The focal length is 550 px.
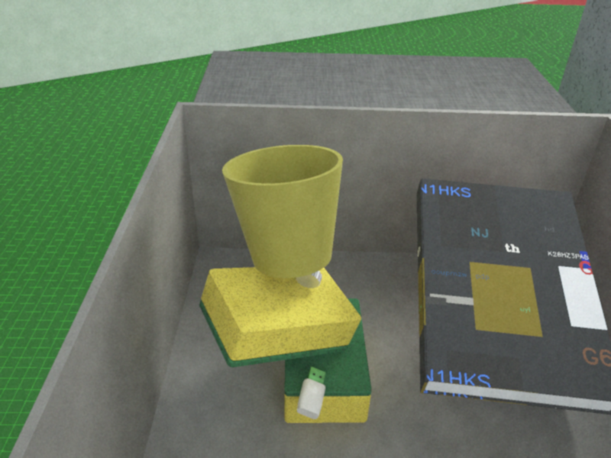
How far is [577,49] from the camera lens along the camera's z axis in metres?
1.097

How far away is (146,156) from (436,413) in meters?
2.059

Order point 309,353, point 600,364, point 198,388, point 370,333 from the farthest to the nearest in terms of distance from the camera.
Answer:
point 370,333 → point 198,388 → point 309,353 → point 600,364

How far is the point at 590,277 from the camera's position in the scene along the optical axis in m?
0.385

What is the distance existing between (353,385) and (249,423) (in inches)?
3.49

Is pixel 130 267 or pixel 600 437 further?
pixel 600 437

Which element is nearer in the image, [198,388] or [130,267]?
[130,267]

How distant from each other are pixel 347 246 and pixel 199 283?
163 millimetres

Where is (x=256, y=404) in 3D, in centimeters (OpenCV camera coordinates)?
(-4.0, 14.2, 44.5)

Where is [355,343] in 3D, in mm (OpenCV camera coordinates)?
(41, 92, 447)

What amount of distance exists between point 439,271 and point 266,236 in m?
0.123

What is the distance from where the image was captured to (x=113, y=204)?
2014 millimetres

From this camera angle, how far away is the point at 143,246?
1.283ft

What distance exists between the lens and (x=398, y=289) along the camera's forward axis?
0.557m

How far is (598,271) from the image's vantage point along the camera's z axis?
20.24 inches

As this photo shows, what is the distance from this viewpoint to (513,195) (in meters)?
0.434

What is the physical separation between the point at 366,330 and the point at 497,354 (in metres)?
0.179

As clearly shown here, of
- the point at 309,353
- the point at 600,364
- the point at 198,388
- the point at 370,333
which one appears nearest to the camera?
the point at 600,364

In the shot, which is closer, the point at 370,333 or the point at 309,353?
the point at 309,353

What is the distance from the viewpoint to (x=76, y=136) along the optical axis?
242.2 cm

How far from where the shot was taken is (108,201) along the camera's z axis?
2.028 m

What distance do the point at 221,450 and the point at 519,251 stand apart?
264 millimetres

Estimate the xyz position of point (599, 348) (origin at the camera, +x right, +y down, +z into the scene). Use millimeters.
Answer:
(187, 76, 350)
